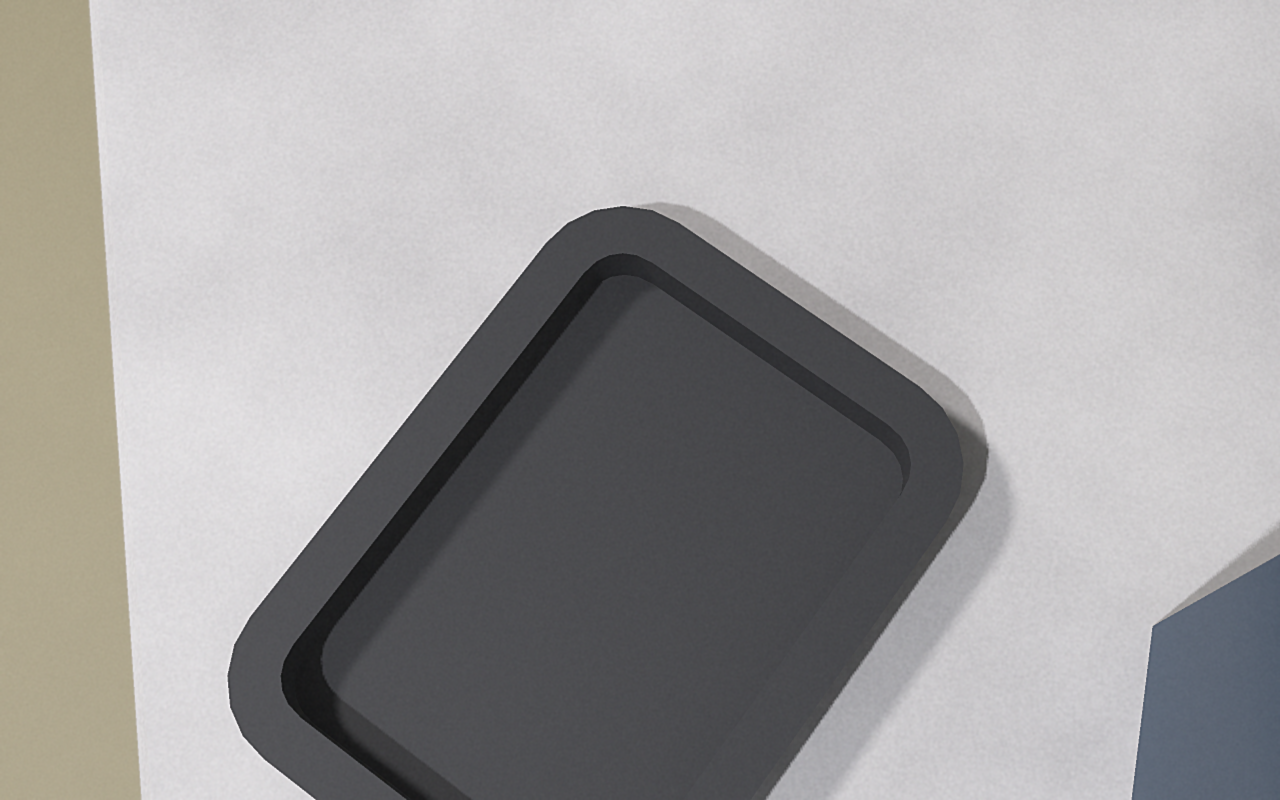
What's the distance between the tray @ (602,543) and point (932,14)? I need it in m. The actual distance between the tray @ (602,543) and point (932,14) is close to 0.10 m.
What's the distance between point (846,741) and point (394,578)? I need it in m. The actual distance between point (846,741) and point (394,578) is close to 0.07 m.
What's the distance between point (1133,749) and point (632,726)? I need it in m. The actual distance between point (1133,749) and point (632,726) is close to 0.07 m.
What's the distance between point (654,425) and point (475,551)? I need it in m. The actual distance between point (654,425) and point (475,551) is close to 0.03 m.
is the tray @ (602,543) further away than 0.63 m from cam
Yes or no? no
